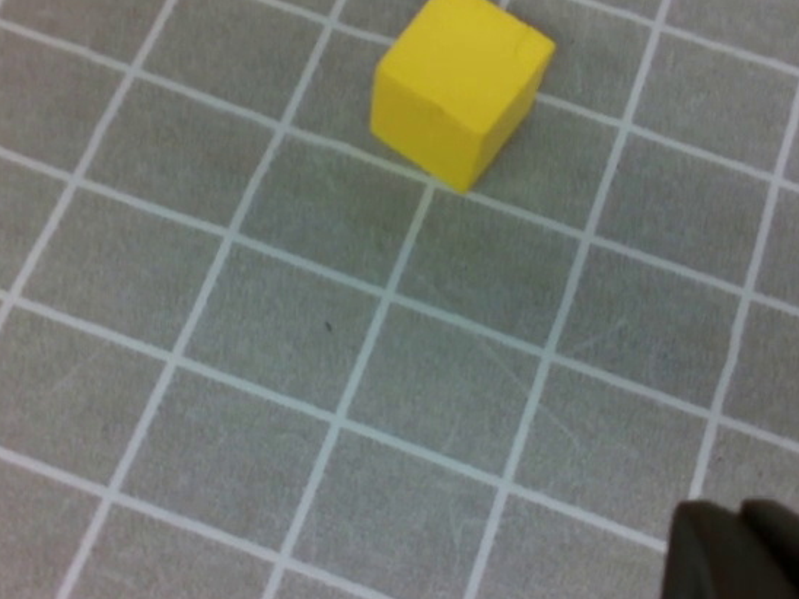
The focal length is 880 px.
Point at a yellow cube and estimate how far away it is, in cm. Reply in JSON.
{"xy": [460, 80], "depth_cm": 23.6}
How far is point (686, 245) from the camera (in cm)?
26.5
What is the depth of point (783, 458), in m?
0.247
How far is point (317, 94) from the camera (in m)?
0.272
